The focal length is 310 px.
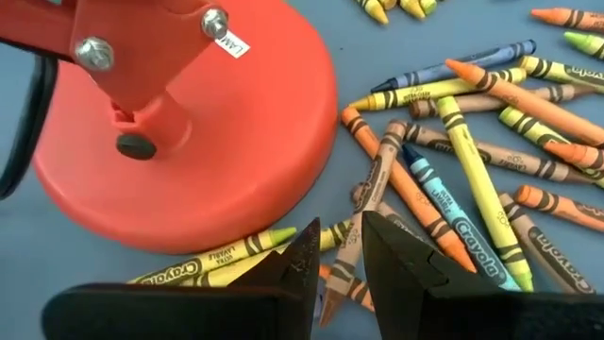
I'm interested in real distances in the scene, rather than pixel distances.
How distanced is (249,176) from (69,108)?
94mm

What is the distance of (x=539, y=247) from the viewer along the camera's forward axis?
121 mm

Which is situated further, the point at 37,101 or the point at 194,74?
the point at 194,74

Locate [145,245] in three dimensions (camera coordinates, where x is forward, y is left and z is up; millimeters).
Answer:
(121, 63, -29)

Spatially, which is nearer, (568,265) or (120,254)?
(568,265)

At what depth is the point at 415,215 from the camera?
13.6 cm

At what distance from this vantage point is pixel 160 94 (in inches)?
4.36

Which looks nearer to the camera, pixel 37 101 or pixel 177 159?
pixel 37 101

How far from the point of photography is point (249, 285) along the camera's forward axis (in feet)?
0.191

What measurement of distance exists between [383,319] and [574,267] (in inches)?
3.52

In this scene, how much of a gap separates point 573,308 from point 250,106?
12.2 cm

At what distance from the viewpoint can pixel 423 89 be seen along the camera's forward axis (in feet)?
0.511

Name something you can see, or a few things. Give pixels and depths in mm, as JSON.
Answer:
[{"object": "tan crayon", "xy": [348, 260], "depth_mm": 120}]

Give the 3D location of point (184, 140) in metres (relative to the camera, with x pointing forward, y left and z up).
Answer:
(0.128, 0.051, 0.014)

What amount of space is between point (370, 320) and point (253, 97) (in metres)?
0.106

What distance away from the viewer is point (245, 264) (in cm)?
12.7

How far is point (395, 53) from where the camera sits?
17.5 cm

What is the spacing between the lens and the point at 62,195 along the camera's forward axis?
12.4 centimetres
